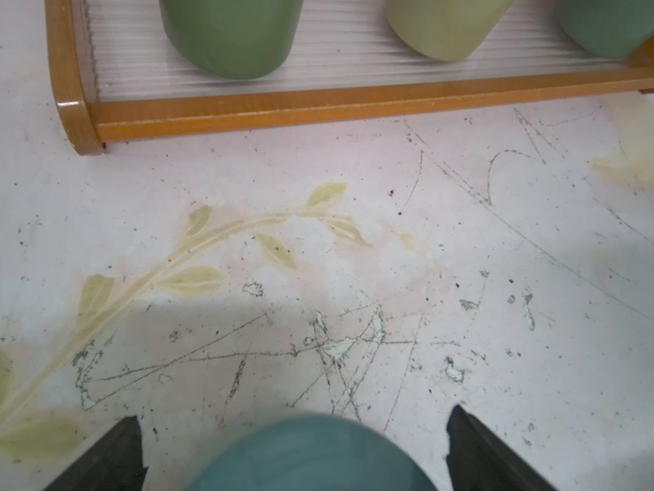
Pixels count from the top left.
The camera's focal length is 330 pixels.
the tabletop at (547, 266) observed depth (centimeters) = 23
depth excess of the spot at (449, 214) over the spot at (165, 235) (centimeters) = 6
depth reading for the spot at (550, 112) (centimeters) = 30
range the tabletop at (547, 266) to the spot at (604, 373) (centimeters) = 6
how much farther the spot at (600, 24) is than the spot at (604, 373) (centimeters) = 9
the spot at (268, 282) → the spot at (165, 235) length (centimeters) = 6
